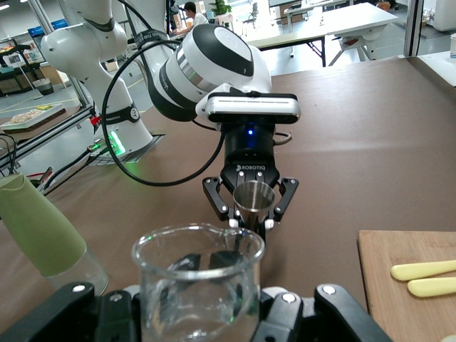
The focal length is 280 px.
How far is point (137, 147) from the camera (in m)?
0.920
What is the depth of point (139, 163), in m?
0.855
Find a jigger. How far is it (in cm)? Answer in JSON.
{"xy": [254, 196], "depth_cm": 30.8}
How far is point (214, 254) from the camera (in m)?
0.145
